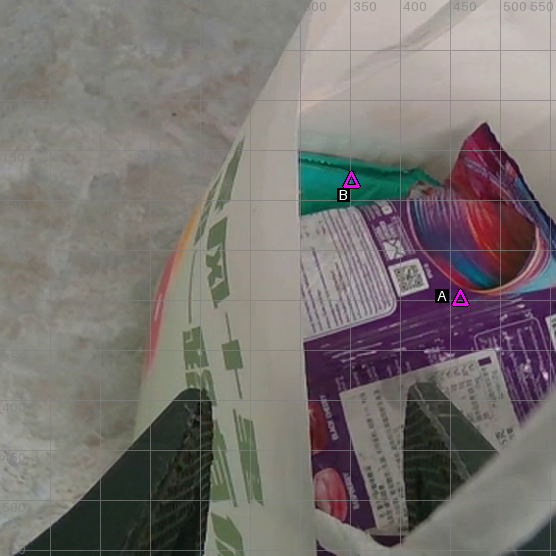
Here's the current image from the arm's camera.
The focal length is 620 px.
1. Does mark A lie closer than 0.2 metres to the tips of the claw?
yes
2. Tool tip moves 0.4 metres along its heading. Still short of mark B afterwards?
no
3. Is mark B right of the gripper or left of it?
right
